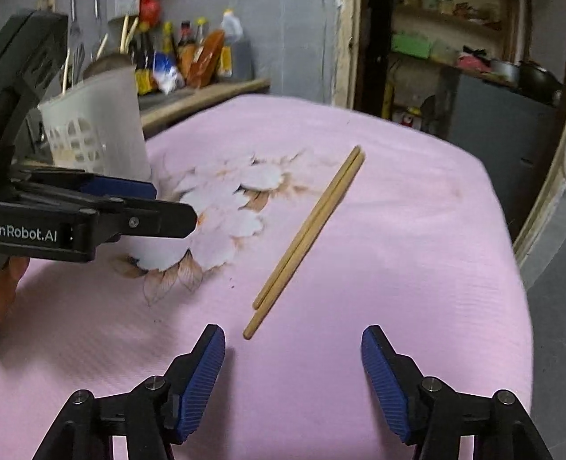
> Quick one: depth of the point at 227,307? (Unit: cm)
14.7 centimeters
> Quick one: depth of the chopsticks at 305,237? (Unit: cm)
18.7 centimeters
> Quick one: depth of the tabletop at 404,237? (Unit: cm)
18.6 centimeters
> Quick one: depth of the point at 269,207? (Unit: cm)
22.3 centimeters
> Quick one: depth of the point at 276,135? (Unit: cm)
33.8 centimeters
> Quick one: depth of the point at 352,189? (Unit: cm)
24.1 centimeters
